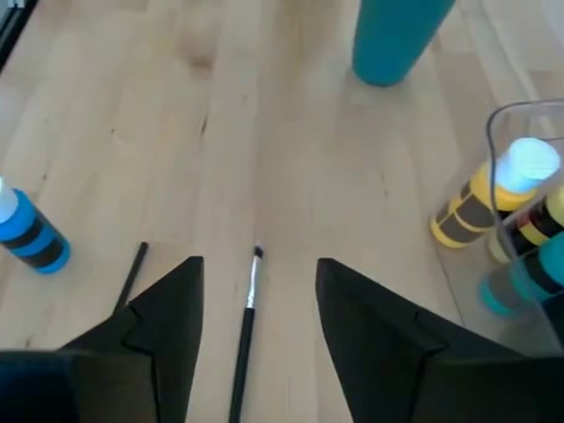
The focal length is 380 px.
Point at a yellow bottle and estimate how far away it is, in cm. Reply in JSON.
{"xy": [529, 160], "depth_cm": 22.0}
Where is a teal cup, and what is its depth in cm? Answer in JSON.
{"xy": [398, 24], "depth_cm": 32.4}
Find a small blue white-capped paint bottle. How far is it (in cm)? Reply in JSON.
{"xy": [9, 219], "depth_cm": 23.5}
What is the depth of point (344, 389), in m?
0.087
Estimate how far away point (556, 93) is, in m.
0.382
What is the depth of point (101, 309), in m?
0.285
